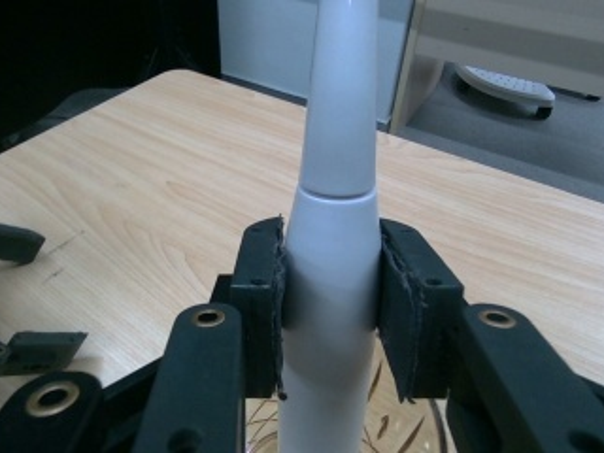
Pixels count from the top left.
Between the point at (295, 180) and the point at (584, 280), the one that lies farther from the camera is the point at (295, 180).
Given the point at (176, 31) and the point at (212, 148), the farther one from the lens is the point at (176, 31).
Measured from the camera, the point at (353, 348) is 9 cm away.
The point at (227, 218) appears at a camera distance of 33 cm.
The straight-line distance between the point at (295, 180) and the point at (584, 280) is 23 cm.
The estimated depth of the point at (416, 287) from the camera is 8 cm.
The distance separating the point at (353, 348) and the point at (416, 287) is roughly 3 cm.
